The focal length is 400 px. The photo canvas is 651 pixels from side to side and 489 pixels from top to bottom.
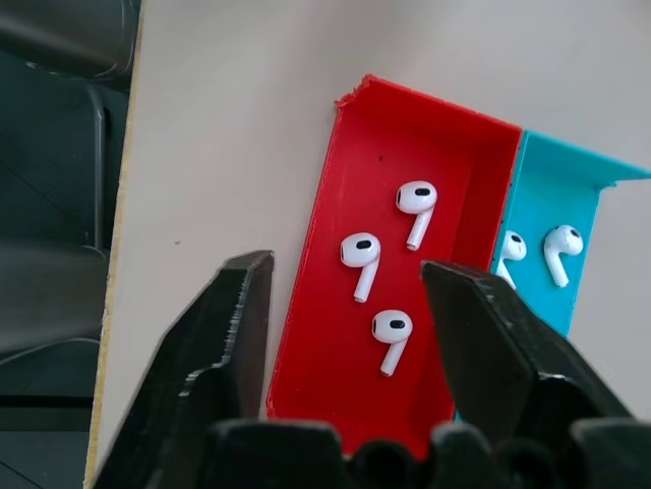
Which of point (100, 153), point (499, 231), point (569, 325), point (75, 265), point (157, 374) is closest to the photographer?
point (157, 374)

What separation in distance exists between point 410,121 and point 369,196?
0.128ft

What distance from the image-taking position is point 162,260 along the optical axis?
17.8cm

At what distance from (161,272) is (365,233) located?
0.093 m

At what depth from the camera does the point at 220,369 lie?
61 millimetres

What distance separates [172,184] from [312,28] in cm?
9.7

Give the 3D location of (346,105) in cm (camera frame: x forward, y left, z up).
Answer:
(18.5, -1.2, 6.4)

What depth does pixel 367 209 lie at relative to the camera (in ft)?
0.630

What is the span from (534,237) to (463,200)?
4.6 centimetres

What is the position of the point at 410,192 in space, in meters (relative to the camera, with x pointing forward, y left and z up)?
(0.185, -0.042, 0.024)

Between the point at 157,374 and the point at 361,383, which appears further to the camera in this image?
the point at 361,383

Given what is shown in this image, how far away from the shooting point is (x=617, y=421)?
5.9 cm

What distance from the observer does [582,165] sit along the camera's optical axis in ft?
0.630

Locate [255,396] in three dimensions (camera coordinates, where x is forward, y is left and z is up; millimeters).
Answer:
(78, 13, -30)

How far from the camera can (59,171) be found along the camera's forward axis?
81.0 cm

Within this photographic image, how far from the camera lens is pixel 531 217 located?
208 mm

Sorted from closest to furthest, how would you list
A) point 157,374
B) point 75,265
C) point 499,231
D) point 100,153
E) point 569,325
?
point 157,374
point 499,231
point 569,325
point 75,265
point 100,153

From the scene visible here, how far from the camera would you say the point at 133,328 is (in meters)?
0.176

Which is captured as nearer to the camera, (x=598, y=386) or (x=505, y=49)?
(x=598, y=386)

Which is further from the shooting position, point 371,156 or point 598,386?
point 371,156

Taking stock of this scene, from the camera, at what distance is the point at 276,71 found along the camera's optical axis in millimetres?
183

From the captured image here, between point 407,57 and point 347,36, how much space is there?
3.1 centimetres

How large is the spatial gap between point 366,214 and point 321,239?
2.5cm
